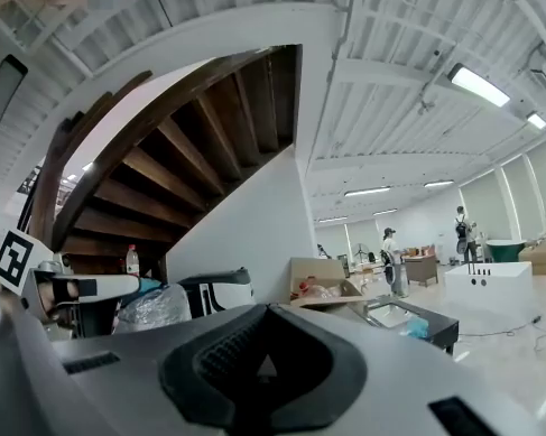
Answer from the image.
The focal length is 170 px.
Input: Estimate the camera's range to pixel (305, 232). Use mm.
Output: 1890 millimeters or so.
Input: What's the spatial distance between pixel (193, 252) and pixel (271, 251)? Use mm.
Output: Approximately 909 millimeters.
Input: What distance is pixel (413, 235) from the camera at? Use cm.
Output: Roughly 394.1 centimeters from the viewpoint.
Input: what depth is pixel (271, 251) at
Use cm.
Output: It's 183.4 centimeters away.
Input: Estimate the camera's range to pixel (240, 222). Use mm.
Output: Looks like 1876 millimeters.
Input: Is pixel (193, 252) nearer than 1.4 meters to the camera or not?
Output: No.
